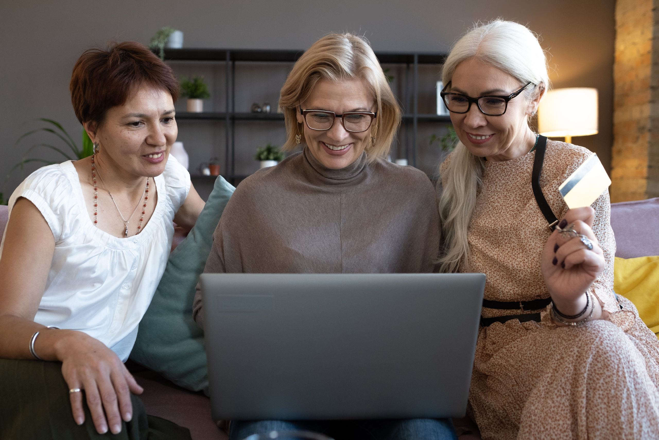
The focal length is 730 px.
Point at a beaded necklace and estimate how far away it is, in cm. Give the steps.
Position in the image: (96, 200)
Opposite edges: (92, 179), (141, 221)
Size in the image = √((141 − 92)² + (221 − 179)²) = 65 px
Physical size ≈ 11.8 cm
Distance from the camera = focal length × physical size ÷ size in the image = 730 × 11.8 ÷ 65 = 132.5 cm
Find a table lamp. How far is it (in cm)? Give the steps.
Position in the image: (568, 113)
Opposite edges: (538, 123), (596, 104)
Size in the image = √((596 − 538)² + (123 − 104)²) = 61 px
Physical size ≈ 24.5 cm
Distance from the camera = focal length × physical size ÷ size in the image = 730 × 24.5 ÷ 61 = 293.2 cm
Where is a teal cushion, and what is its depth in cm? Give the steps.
Position in the image: (174, 305)
Opposite edges: (166, 376), (219, 177)
Size in the image = √((219 − 166)² + (376 − 177)²) = 206 px
Physical size ≈ 36.5 cm
Distance from the camera = focal length × physical size ÷ size in the image = 730 × 36.5 ÷ 206 = 129.3 cm
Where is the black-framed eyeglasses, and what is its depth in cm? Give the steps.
Position in the image: (480, 101)
Opposite edges: (443, 101), (532, 83)
Size in the image = √((532 − 443)² + (101 − 83)²) = 91 px
Physical size ≈ 14.5 cm
Distance from the camera = focal length × physical size ÷ size in the image = 730 × 14.5 ÷ 91 = 116.3 cm
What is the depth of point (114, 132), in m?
1.189
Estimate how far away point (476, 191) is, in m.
1.245
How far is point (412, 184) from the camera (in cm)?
128.6
